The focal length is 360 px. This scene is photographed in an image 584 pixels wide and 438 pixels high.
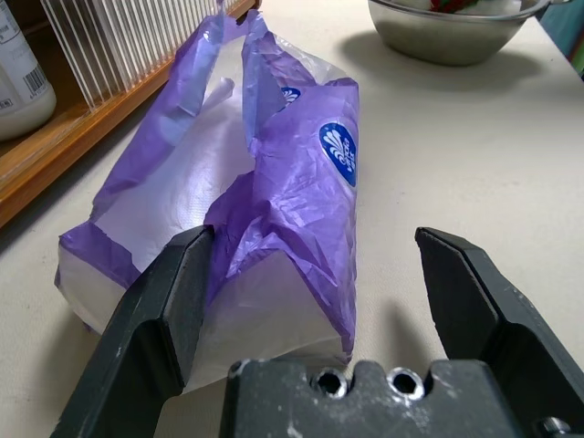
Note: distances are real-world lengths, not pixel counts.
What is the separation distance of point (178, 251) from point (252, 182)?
0.110ft

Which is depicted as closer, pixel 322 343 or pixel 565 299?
pixel 322 343

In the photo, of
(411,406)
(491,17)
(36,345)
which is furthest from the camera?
(491,17)

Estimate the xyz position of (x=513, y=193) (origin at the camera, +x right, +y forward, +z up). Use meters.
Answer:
(0.113, 0.183, 0.013)

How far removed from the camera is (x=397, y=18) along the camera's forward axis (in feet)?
0.895

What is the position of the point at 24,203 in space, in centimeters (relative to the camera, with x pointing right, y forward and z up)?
(-12.7, 16.9, 0.8)

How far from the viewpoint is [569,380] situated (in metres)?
0.061

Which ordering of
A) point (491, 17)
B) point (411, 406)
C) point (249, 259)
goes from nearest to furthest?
point (411, 406)
point (249, 259)
point (491, 17)

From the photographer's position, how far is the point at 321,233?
94 mm

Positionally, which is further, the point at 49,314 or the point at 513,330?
the point at 49,314

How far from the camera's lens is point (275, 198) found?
0.316ft

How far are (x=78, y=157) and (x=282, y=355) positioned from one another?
162 millimetres

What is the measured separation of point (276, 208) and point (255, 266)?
16 millimetres

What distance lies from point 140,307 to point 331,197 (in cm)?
6.0

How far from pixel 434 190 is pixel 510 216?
3.7 centimetres

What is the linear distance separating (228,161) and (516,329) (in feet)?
0.371

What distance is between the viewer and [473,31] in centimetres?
25.8

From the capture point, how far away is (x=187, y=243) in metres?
0.092

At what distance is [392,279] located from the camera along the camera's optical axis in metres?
0.145

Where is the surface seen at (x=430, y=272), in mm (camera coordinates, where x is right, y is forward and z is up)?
(40, 106, -15)

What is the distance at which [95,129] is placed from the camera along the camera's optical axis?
0.201m

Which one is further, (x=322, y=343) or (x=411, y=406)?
(x=322, y=343)

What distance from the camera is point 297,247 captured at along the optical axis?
0.088 meters
